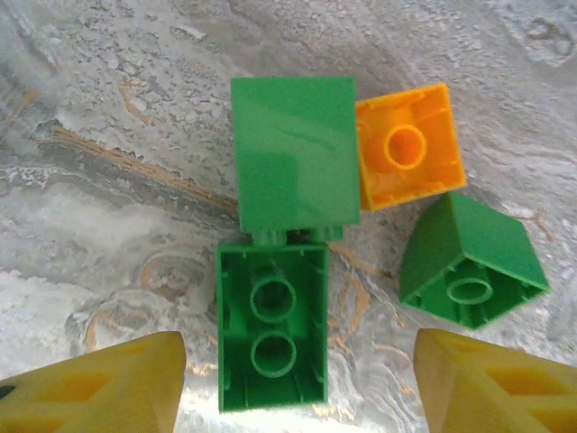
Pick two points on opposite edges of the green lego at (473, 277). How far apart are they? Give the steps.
Physical size ≈ 4.0 cm
Opposite edges: (457, 322), (498, 212)
Size in the image = sqrt((498 - 457)^2 + (322 - 212)^2) = 117 px
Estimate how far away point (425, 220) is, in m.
0.125
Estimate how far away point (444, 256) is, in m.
0.106
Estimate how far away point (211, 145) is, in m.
0.117
